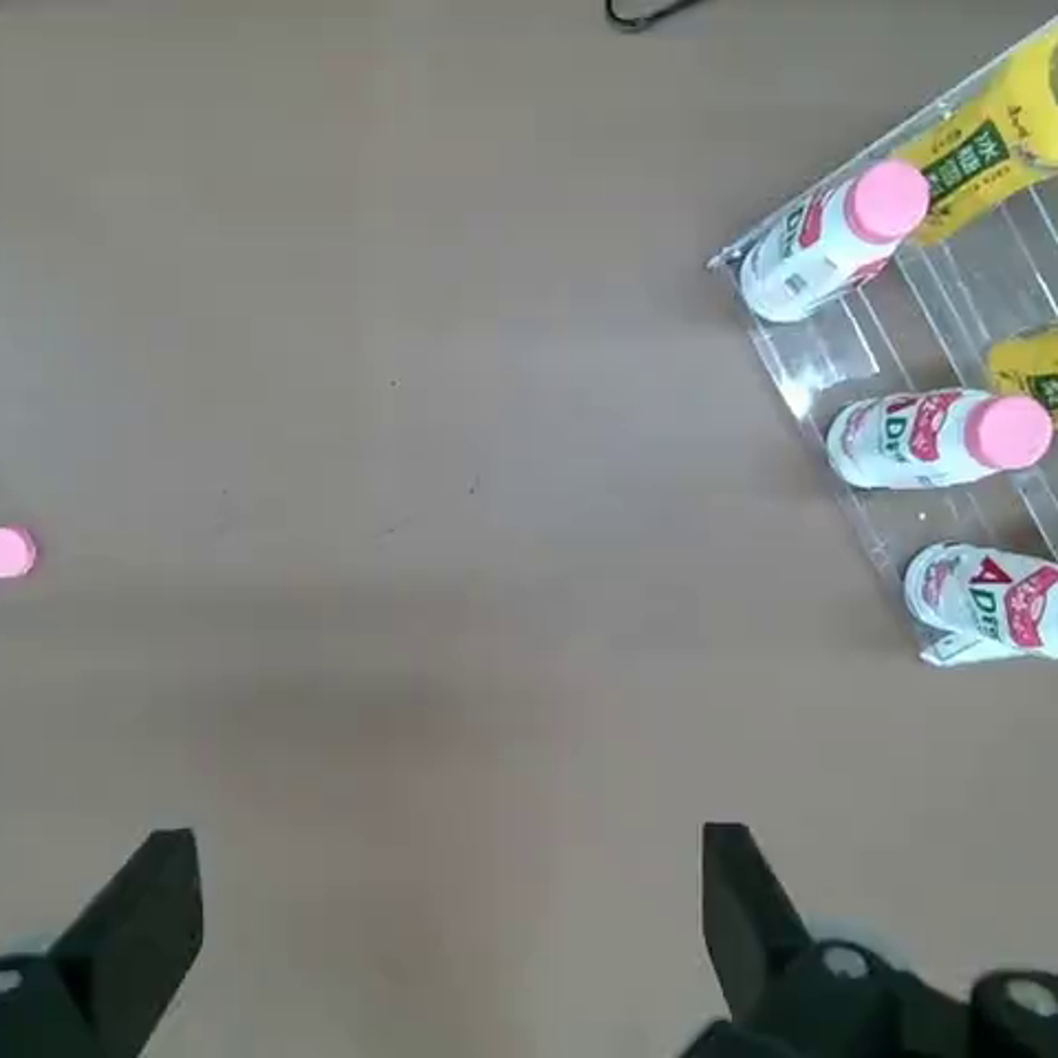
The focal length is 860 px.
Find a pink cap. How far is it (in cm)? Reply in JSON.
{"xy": [887, 203], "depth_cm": 44.1}
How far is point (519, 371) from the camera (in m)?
0.646
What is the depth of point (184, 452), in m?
0.656
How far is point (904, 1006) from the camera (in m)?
0.092
